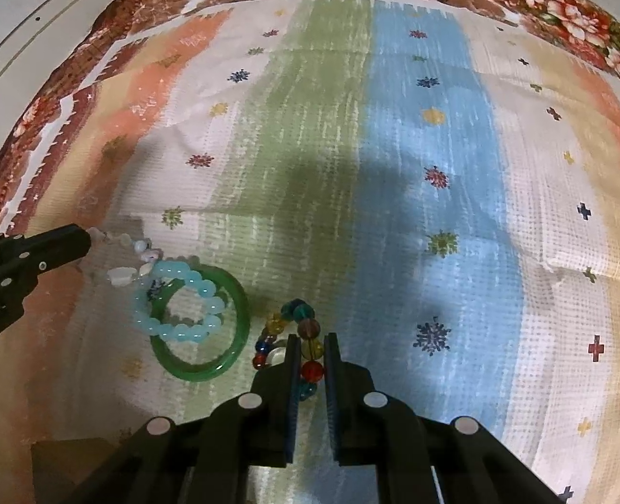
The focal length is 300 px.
1. Give me the depth of the point at (523, 107).
a) 8.4 inches
b) 11.9 inches
a
2. Is the point at (252, 310) or the point at (311, 380) the nearer one?
a) the point at (311, 380)
b) the point at (252, 310)
a
3. How far is the point at (62, 268) from me, looking through this camera?
a) 16.9 inches
b) 8.4 inches
b
4. Quick one: depth of the point at (185, 298)?
a) 3.7 inches
b) 7.3 inches
b
5. Length of the straight line joining the point at (311, 380) and the point at (185, 298)?
a) 8.8 inches
b) 4.4 inches
b
6. So how far is the point at (476, 122) from the point at (252, 310)?
a) 90.4 inches
b) 19.8 inches
c) 42.3 inches
d) 9.3 inches
d
7. Distance, the point at (523, 107) to the point at (168, 232)?
a) 13.7 inches
b) 26.7 inches
a
